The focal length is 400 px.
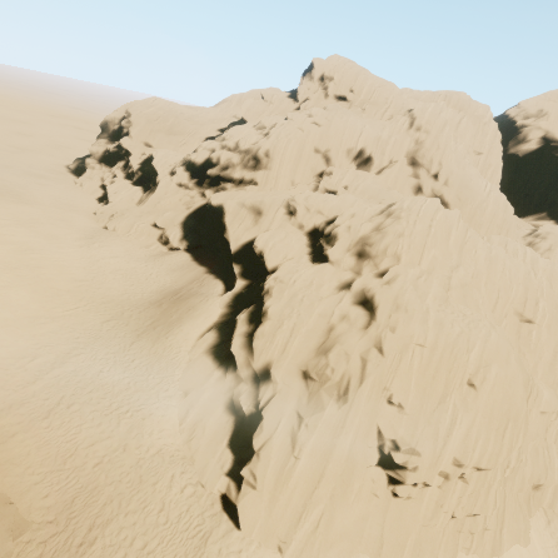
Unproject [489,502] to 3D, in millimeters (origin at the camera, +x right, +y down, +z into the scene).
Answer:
(10033, 10607, 20716)

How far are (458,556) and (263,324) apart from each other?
49.4ft

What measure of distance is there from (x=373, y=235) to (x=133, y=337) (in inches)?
707

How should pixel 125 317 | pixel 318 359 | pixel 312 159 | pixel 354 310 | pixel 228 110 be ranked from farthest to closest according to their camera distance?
pixel 228 110
pixel 312 159
pixel 125 317
pixel 354 310
pixel 318 359

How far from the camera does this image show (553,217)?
56.6m

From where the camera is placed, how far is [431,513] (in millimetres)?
19704

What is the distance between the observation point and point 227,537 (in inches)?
668

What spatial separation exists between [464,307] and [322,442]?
12206 mm

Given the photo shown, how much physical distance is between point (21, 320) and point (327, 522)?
68.0 ft

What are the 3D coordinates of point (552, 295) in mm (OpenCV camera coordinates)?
(22334, 1216, 34468)

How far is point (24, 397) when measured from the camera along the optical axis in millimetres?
20258

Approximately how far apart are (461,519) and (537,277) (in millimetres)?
22961

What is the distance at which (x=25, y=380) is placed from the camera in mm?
21062

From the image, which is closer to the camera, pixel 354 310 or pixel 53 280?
pixel 354 310

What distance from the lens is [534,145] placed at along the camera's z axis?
182 ft

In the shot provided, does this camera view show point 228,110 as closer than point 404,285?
No

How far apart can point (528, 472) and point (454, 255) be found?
1445 cm

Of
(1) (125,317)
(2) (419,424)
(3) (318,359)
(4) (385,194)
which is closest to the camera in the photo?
(2) (419,424)

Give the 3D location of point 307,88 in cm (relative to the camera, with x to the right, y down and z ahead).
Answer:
(379, -2655, 5391)

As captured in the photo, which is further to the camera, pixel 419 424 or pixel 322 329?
pixel 322 329

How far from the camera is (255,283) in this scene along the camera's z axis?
31.1 meters

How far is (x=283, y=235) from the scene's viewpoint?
109 ft

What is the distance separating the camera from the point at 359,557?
59.6ft
